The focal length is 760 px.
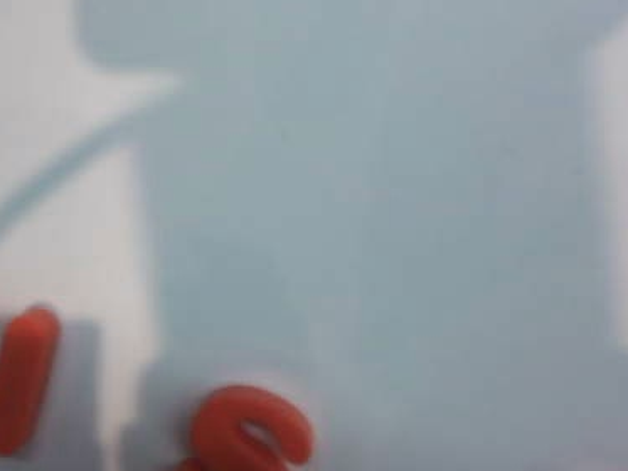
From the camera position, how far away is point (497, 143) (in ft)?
0.37

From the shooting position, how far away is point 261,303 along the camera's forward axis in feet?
0.38

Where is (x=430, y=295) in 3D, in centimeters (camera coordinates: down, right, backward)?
(0.9, 1.7, -11.5)

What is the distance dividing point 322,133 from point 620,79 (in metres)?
0.04

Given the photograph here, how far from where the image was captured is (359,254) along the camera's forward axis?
0.376ft

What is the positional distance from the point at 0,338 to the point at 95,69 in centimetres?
4.5

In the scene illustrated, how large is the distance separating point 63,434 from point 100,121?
0.05m

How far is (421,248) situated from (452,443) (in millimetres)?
29

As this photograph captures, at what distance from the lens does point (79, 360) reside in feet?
0.39

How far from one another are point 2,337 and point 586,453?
0.09 meters

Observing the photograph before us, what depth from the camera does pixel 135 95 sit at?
113 mm

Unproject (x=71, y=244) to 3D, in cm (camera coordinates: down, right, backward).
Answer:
(0.1, -3.8, -11.6)

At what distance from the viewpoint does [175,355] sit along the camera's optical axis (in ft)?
0.38

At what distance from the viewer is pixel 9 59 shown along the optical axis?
4.47 inches

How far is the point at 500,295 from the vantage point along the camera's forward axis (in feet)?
0.38

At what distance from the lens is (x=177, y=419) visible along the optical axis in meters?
0.12

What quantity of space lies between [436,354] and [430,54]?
0.04 meters

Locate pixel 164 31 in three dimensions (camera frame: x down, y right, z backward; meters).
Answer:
(-0.031, -0.022, -0.112)
